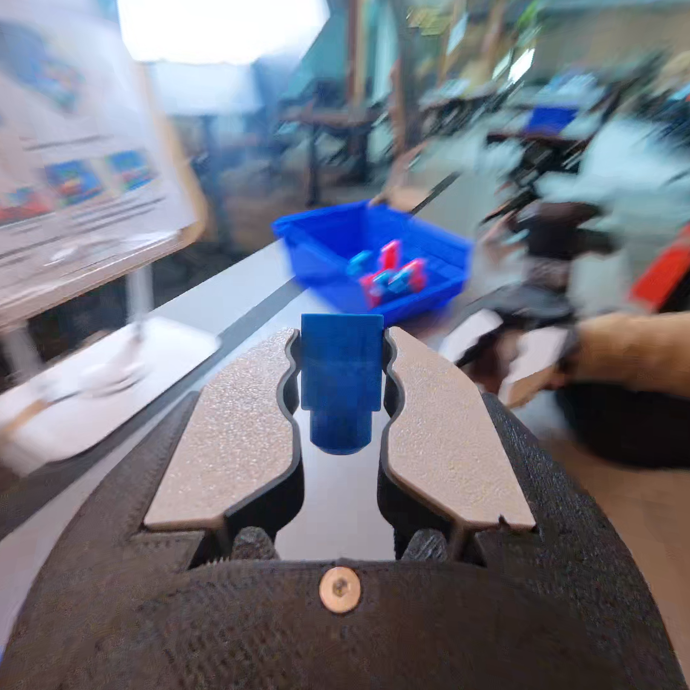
### I'm wondering how far the point at column 196, row 29 is from the point at column 672, row 231. In cm, please. Answer in a sentence.
The distance is about 405.6 centimetres.

### From the camera, how far is the point at column 54, row 8 in cm? Answer in a sentence.
The point at column 54, row 8 sits about 32.1 centimetres away.

### Tell me the distance between the camera and the point at column 196, row 29. In cm, please. Tell me briefly.
Somewhere near 53.3 centimetres.

### If you measured from the camera, would the point at column 516, row 582 or the point at column 192, row 73 be closer? Tell me briefly.
the point at column 516, row 582

### what is the distance from camera to the point at column 582, row 225 minus the distance to the point at column 439, row 470
In cm, please. Answer in a sentence.
It's 20.7 centimetres farther away.

### Is it more than 100 centimetres from the camera to the point at column 672, row 231? (Y/N)
Y

